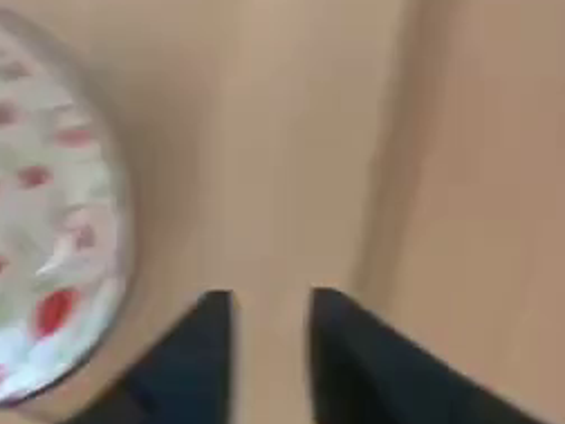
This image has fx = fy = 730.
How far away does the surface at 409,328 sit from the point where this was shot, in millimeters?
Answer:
279
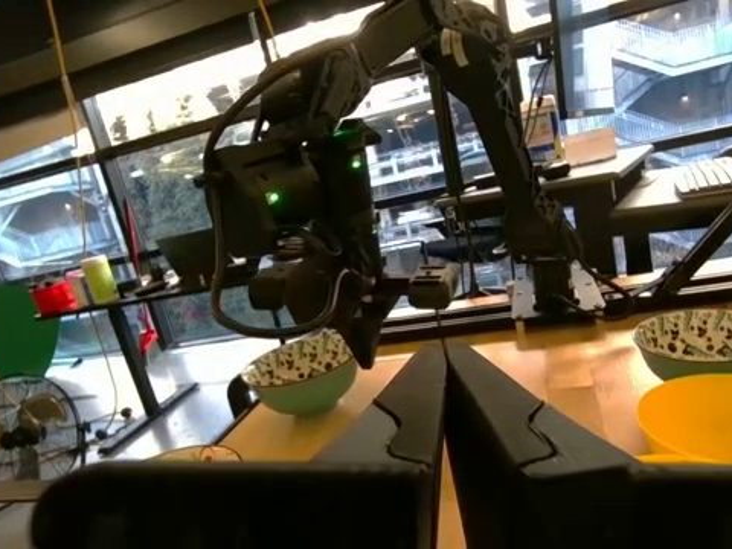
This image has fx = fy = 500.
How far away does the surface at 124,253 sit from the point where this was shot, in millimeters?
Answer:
3484
